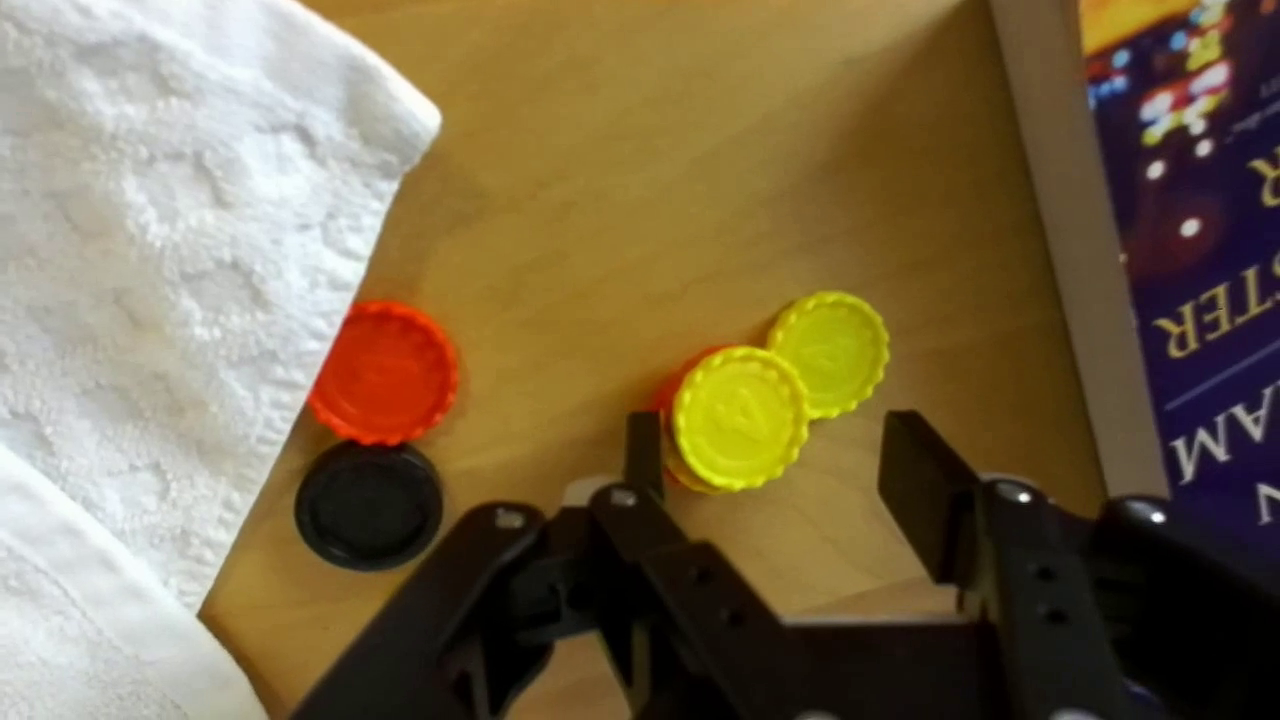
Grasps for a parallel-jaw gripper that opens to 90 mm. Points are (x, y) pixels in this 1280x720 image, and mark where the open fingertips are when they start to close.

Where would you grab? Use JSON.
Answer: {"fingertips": [[628, 489], [818, 333]]}

